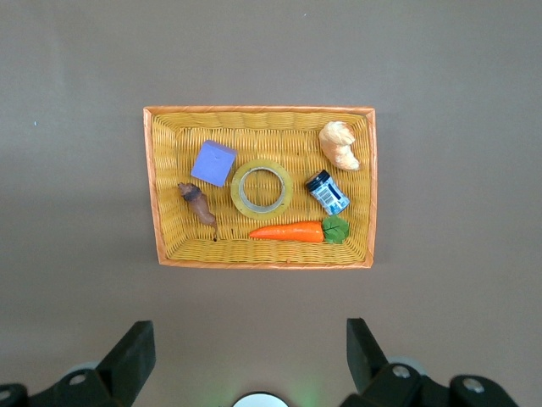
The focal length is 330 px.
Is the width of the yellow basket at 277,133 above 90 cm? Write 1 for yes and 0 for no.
0

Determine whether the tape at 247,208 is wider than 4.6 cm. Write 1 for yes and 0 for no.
1

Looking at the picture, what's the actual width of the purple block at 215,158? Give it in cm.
6.1 cm

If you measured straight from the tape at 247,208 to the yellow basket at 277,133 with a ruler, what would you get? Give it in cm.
15.0 cm

